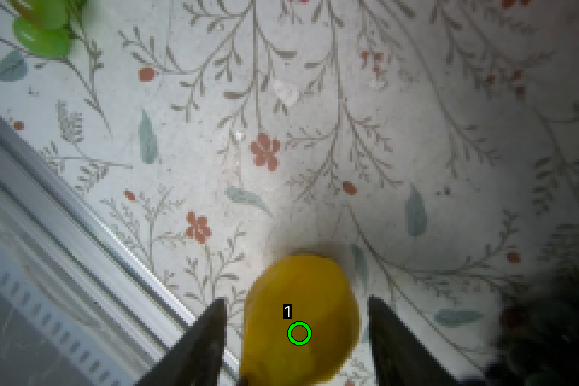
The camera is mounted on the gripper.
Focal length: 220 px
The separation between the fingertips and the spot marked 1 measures 1.2 centimetres.
